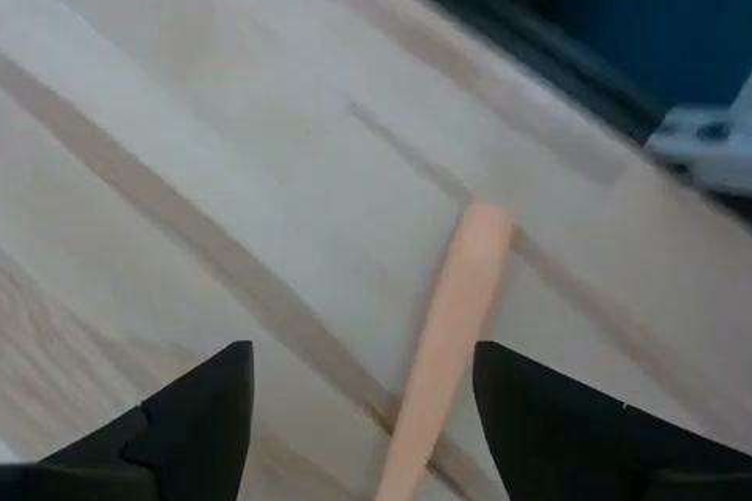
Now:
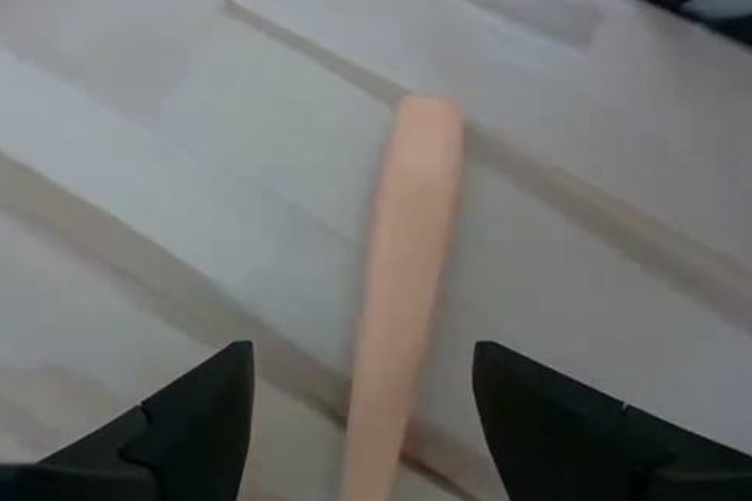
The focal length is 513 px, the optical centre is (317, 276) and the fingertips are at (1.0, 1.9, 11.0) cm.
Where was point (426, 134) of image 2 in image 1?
[484, 232]
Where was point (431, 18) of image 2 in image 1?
[498, 142]
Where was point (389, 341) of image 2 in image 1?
[436, 376]
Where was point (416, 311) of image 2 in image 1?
[459, 357]
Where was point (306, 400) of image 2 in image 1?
[364, 409]
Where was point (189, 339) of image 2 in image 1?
[274, 341]
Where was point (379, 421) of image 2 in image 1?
[418, 433]
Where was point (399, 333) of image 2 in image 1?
[444, 371]
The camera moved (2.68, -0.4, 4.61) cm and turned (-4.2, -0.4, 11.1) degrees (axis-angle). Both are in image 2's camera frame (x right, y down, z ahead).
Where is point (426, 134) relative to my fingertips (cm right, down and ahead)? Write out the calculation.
Match in image 1: (484, 232)
Lens distortion: small
With the camera's turn undone = (484, 232) rotated by (4.2, 0.4, -11.1) degrees = (474, 162)
Shift in x = 474 - 426 = 48 px
Pixels from centre = 474 - 317 = 157 px
Depth = (focal length · move right - pixels from centre · move ahead) / shift = (513 · 2.68 - 157 · 4.61) / 48 = (1374.84 - 723.77) / 48 = 651.07 / 48 = 13.6 cm
Right of the camera = (x - centre x) · depth / focal length = (426 - 317) · 13.6 / 513 = 2.9 cm
Down from the camera = (y - centre y) · depth / focal length = (134 - 276) · 13.6 / 513 = -3.8 cm
From the fingertips = (right, down, depth) - fingertips = (2.9, -3.8, 13.6) - (1.0, 1.9, 11.0) = (1.9, -5.7, 2.6) cm
Between the fingers? no
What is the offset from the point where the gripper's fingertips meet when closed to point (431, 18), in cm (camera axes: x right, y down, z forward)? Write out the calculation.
Match in image 1: (498, 142)
Lens distortion: small
With the camera's turn undone = (498, 142) rotated by (4.2, 0.4, -11.1) degrees = (473, 67)
Shift in y = 67 - 18 = 49 px
Pixels from centre = 67 - 276 = -209 px
Depth = (focal length · move down - pixels from centre · move ahead) / shift = (513 · (-0.4) - (-209) · 4.61) / 49 = (-205.2 - (-963.49)) / 49 = 758.29 / 49 = 15.5 cm
Right of the camera = (x - centre x) · depth / focal length = (431 - 317) · 15.5 / 513 = 3.4 cm
Down from the camera = (y - centre y) · depth / focal length = (18 - 276) · 15.5 / 513 = -7.8 cm
From the fingertips = (right, down, depth) - fingertips = (3.4, -7.8, 15.5) - (1.0, 1.9, 11.0) = (2.4, -9.7, 4.5) cm
Between the fingers? no
